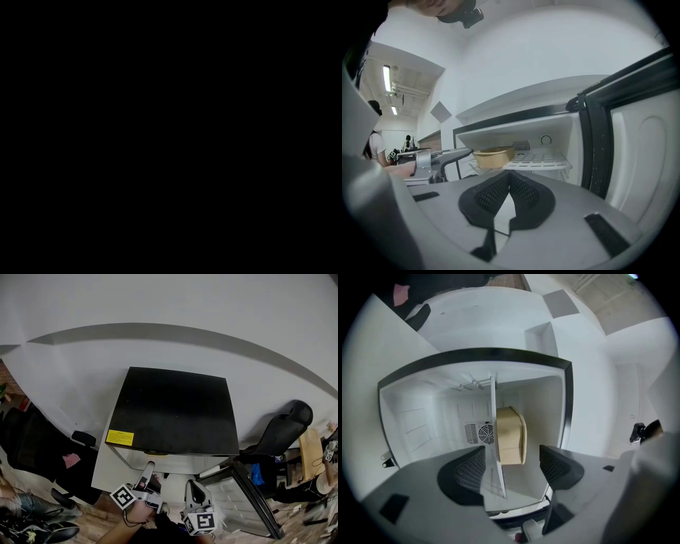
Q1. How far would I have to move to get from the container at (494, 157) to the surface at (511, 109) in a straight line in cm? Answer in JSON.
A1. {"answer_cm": 49.1}

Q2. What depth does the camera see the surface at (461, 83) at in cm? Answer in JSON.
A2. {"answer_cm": 71.2}

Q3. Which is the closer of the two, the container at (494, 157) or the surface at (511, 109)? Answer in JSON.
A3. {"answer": "container at (494, 157)"}

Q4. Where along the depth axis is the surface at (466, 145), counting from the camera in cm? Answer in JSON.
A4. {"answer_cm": 30.1}

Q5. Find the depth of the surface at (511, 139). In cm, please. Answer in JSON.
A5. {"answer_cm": 39.1}

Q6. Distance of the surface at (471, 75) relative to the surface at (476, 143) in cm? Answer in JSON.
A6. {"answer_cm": 71.7}

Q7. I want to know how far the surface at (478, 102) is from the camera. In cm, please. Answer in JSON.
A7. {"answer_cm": 58.9}

